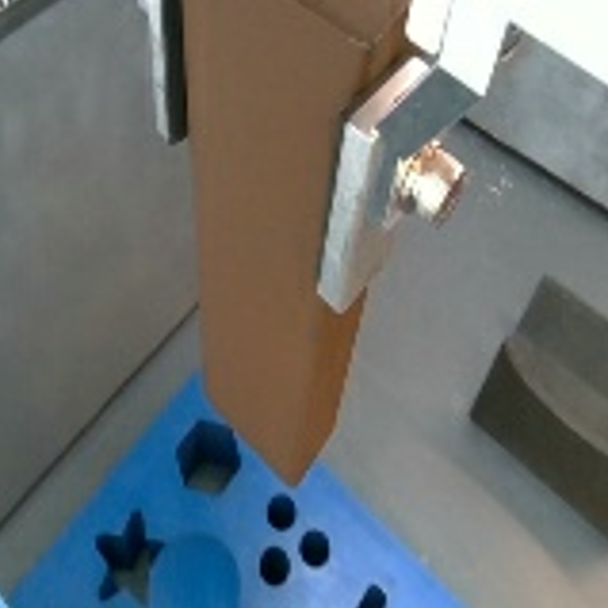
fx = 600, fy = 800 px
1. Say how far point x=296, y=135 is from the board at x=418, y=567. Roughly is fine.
Straight line: 11 inches.
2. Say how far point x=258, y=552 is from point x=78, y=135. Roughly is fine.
Straight line: 10 inches.
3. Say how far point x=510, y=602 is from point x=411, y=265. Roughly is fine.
Straight line: 9 inches.
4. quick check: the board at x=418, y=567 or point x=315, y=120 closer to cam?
Looks like point x=315, y=120.
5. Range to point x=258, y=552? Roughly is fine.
14 inches, roughly.
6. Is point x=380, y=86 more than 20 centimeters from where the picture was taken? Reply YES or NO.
NO
